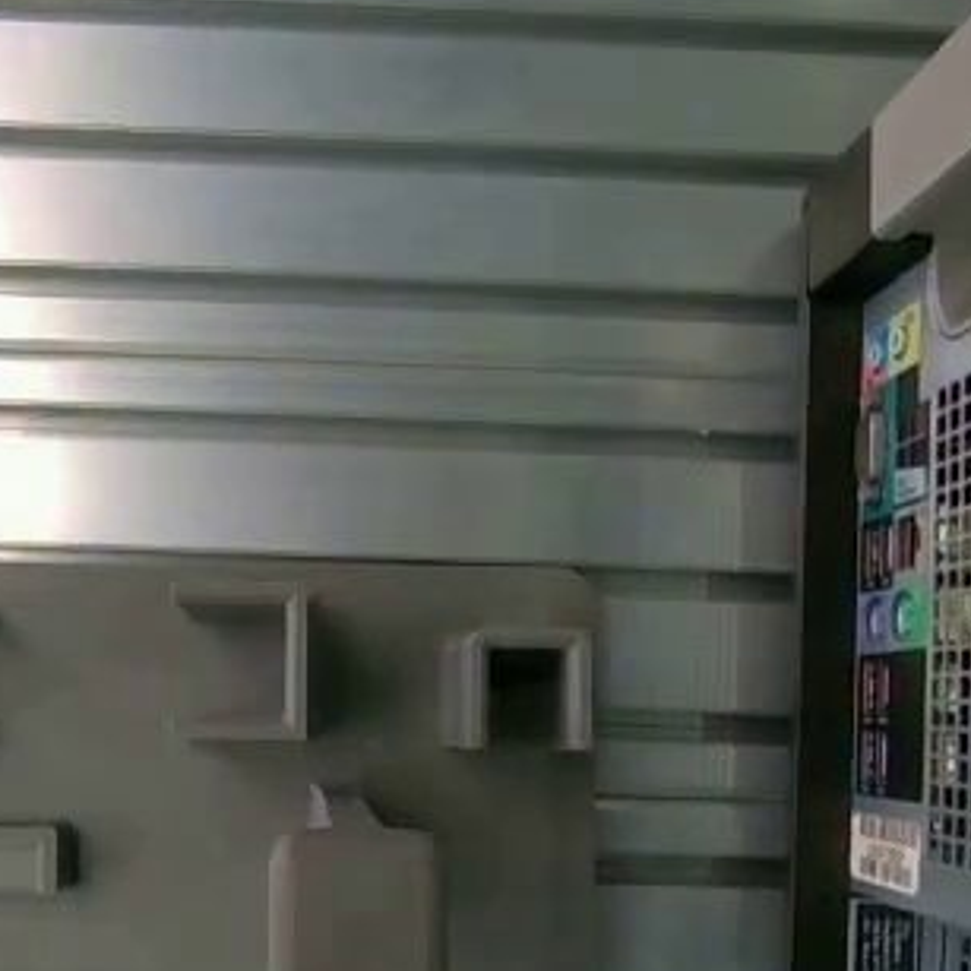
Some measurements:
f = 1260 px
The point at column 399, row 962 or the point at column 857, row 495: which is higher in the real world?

point at column 399, row 962

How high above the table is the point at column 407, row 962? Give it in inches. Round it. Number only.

6

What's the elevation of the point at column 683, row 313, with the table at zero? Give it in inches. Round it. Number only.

0

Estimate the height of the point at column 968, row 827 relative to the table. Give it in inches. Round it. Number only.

3

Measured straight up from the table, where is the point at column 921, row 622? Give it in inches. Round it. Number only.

2

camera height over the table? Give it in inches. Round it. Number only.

14

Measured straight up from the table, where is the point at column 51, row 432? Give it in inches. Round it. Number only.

0

